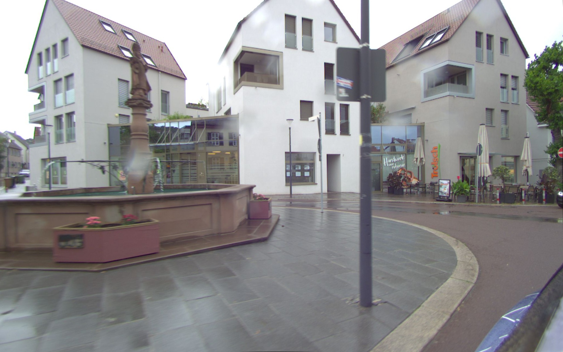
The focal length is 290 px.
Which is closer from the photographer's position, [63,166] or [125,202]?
[125,202]

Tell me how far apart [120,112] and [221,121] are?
1011 cm

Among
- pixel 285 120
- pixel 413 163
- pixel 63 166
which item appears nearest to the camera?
pixel 285 120

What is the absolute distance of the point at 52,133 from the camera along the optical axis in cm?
2509

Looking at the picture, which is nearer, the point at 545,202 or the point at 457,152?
the point at 545,202

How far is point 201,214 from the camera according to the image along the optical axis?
240 inches

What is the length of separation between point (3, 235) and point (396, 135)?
2357 cm

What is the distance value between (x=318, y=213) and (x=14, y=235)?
1800cm

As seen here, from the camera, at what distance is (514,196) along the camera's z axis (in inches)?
591

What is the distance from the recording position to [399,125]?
76.8 feet

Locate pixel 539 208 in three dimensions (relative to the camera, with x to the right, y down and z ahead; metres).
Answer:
(11.19, 1.47, 12.42)

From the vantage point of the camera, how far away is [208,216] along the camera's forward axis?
6.19 meters

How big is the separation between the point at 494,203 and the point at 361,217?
30.8 ft

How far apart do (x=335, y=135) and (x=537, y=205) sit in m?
12.2

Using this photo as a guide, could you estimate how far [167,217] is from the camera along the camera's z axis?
5.64 metres

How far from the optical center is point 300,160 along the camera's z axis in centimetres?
2115

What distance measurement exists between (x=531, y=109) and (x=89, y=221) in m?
38.3

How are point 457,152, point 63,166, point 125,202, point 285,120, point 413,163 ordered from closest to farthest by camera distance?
point 125,202, point 285,120, point 457,152, point 413,163, point 63,166

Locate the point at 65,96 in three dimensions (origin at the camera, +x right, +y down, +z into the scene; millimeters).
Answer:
(-17449, -5976, 23891)

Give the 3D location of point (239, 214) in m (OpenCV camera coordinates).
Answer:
(-0.97, 1.00, 7.27)

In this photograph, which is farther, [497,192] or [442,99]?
[442,99]

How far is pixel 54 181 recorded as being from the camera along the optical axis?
25.4 m

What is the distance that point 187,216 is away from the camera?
19.4 feet
